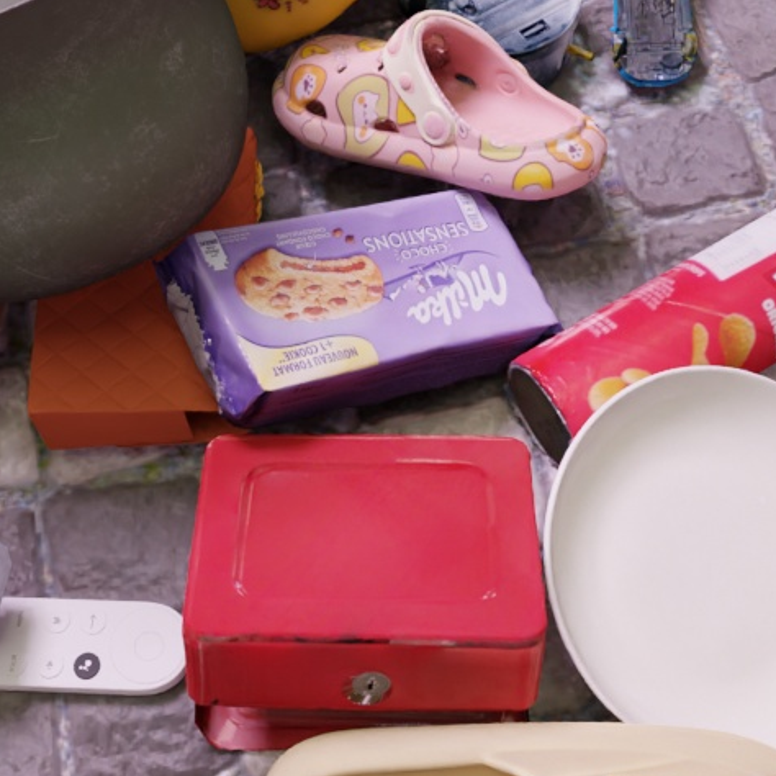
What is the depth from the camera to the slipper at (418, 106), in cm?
80.1
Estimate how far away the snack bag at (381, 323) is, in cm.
74.7
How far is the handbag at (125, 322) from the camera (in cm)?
78.7
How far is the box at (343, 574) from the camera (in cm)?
67.9
